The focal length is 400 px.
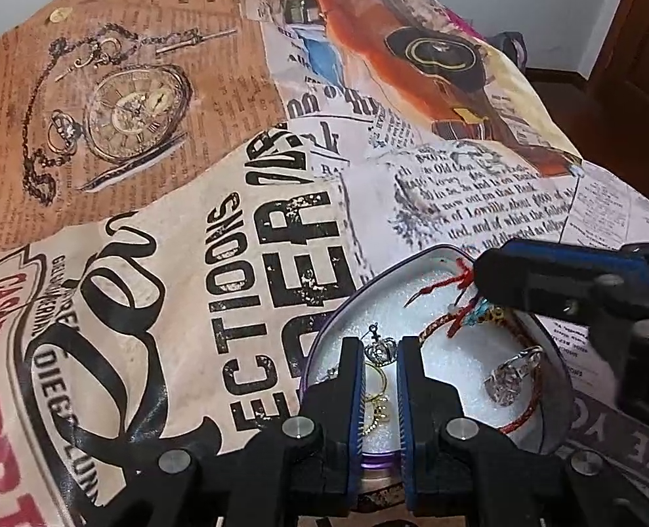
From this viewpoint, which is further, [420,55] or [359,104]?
[420,55]

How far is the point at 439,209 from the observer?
0.735 ft

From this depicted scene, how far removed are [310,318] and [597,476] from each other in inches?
5.46

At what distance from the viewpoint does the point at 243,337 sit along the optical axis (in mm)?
169

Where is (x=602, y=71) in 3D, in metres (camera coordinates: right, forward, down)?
(1.390, 1.527, -0.991)

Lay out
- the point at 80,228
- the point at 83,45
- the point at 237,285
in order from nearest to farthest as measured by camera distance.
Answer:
1. the point at 237,285
2. the point at 80,228
3. the point at 83,45

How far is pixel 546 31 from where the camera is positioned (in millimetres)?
1467

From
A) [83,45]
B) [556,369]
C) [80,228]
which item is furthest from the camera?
[83,45]

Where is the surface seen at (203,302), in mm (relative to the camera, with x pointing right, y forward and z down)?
(-55, 175, 17)

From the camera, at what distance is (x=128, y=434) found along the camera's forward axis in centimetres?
14.0

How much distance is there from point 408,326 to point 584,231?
15.5cm

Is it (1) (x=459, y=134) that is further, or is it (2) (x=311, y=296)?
(1) (x=459, y=134)

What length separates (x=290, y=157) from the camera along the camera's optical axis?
26.2cm

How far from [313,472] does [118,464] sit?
0.358ft

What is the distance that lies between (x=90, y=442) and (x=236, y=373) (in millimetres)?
84

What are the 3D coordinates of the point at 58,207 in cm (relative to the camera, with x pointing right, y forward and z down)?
(-26.6, 33.4, -5.1)

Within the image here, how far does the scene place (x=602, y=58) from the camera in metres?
1.50

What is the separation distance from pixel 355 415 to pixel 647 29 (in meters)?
2.12

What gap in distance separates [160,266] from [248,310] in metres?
0.08

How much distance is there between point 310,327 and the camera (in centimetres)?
17.9

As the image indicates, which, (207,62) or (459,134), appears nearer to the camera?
(207,62)

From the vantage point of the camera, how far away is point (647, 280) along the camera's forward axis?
77 mm

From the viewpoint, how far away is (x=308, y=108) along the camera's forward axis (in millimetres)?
351
